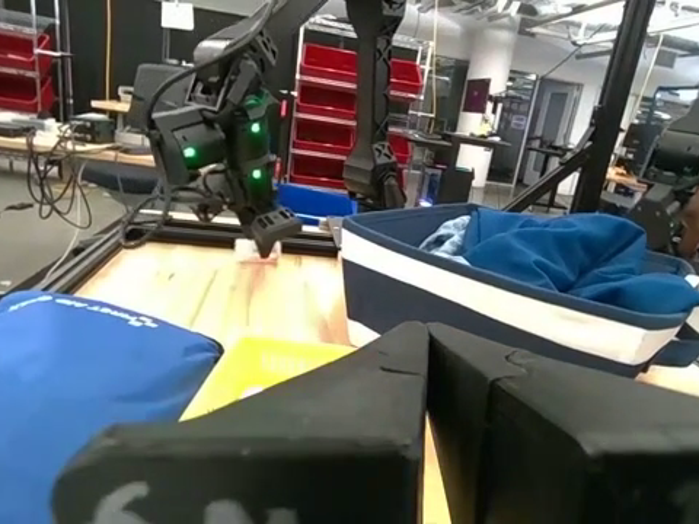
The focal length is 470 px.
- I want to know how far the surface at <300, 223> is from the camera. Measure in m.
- 0.606 meters
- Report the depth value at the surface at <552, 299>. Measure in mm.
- 326 millimeters
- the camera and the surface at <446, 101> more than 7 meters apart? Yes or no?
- no
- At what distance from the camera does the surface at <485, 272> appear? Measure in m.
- 0.355 meters
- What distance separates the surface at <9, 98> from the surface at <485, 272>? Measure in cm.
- 477.4 centimeters
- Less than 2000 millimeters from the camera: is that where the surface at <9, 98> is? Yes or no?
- no
